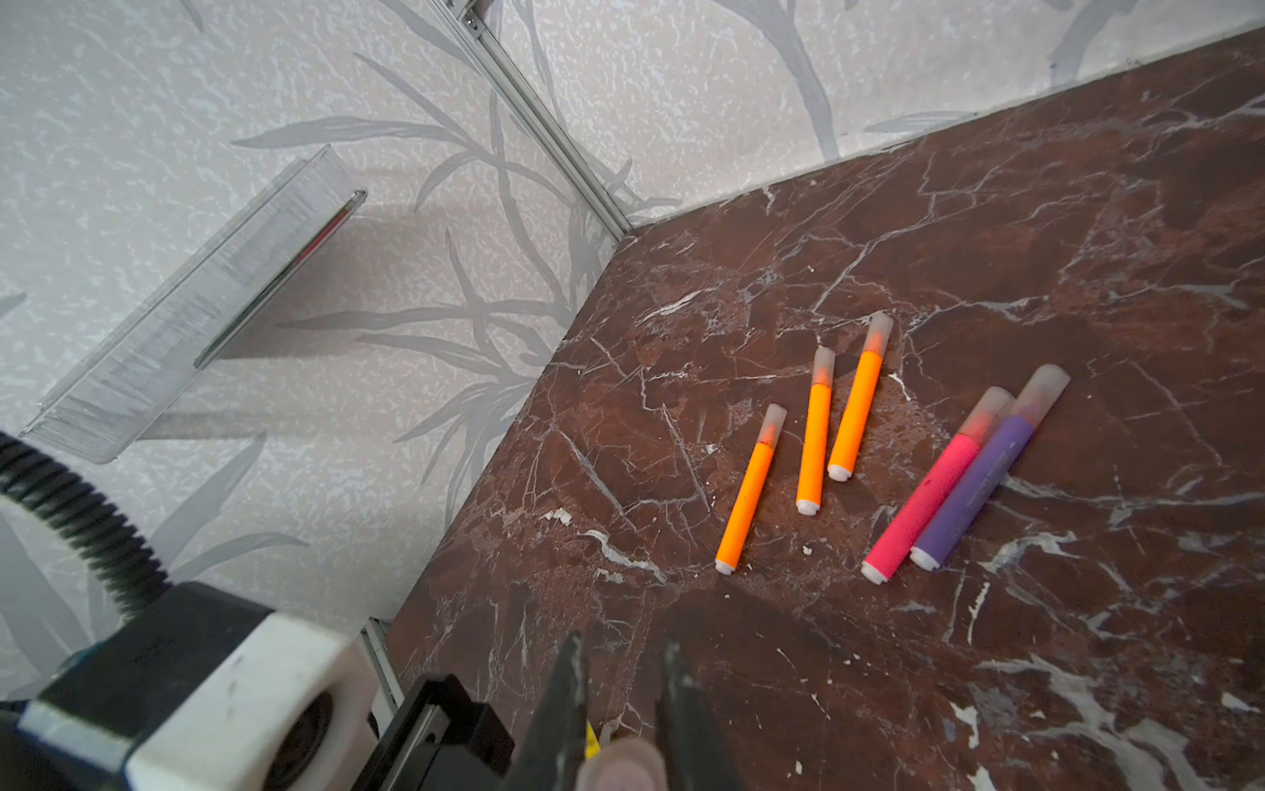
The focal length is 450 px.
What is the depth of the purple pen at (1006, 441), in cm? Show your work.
Real size ≈ 13.7 cm
Edge pixels: (919, 567), (1058, 367)
Apparent size = √((1058 - 919)² + (567 - 367)²) = 244 px
Distance = focal length × real size / apparent size = 450 × 13.7 / 244 = 25.3 cm
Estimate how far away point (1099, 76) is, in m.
0.371
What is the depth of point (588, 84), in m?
0.645
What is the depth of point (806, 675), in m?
0.266
